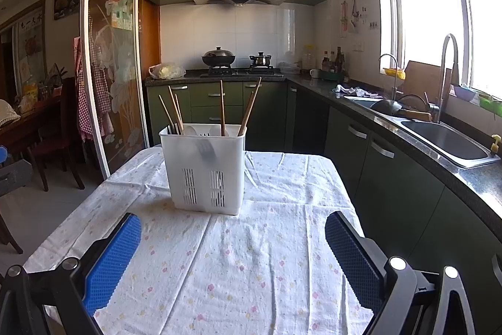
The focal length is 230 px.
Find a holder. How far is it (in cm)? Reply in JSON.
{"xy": [205, 166], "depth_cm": 38.2}
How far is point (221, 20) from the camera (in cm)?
217.0
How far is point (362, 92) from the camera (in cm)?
114.3
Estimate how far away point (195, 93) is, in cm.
196.0
